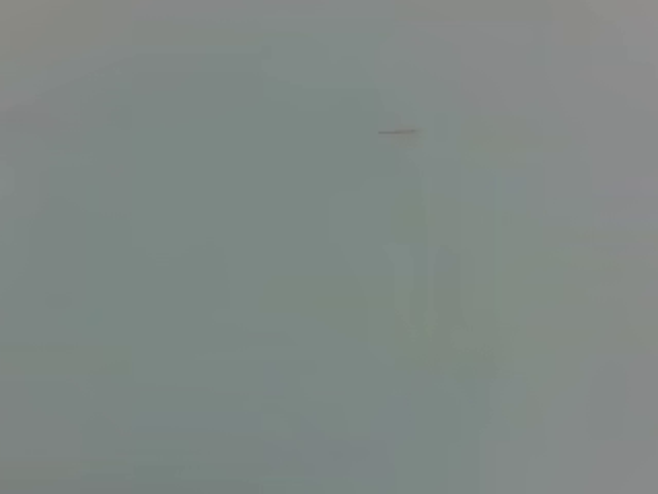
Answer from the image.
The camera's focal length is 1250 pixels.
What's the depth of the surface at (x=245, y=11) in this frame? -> 0.482 meters
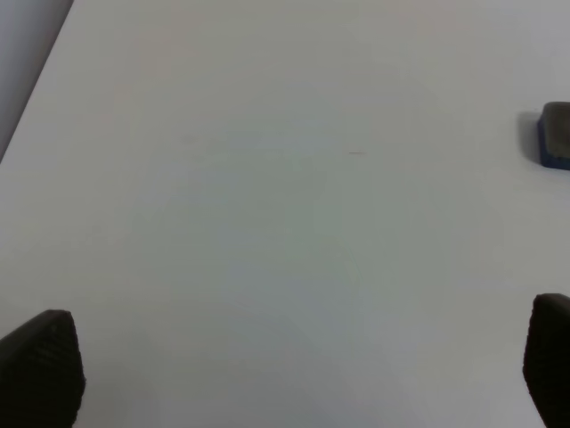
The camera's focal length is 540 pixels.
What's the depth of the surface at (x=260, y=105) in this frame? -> 0.473 meters
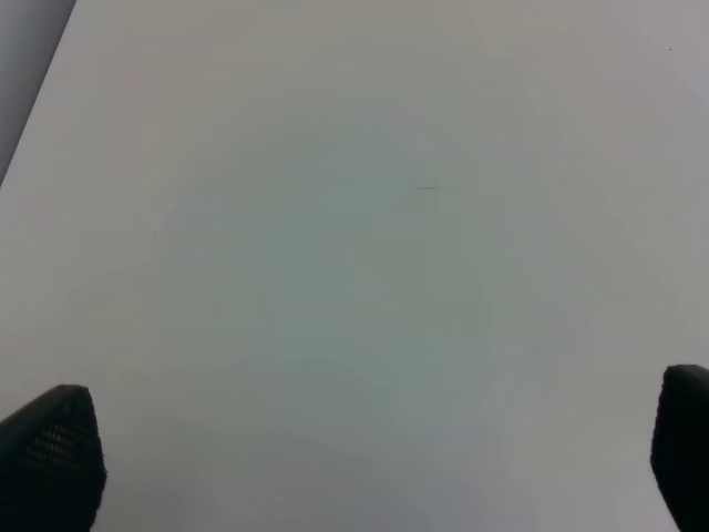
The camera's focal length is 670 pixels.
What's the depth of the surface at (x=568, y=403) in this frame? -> 0.369 meters
